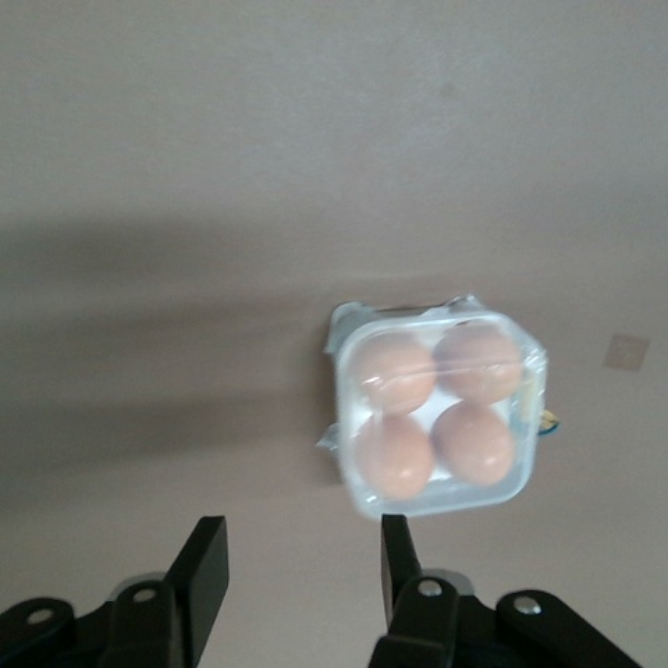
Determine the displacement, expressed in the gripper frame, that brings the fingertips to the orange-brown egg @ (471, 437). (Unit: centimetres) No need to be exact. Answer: 8 right, then 0 up, then 12 forward
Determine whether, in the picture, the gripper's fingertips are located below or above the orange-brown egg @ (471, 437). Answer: below
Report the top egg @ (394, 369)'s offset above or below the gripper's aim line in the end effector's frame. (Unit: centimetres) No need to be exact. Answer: 4 up
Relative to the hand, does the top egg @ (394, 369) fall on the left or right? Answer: right
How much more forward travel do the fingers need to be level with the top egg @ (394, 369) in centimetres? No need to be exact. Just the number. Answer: 9
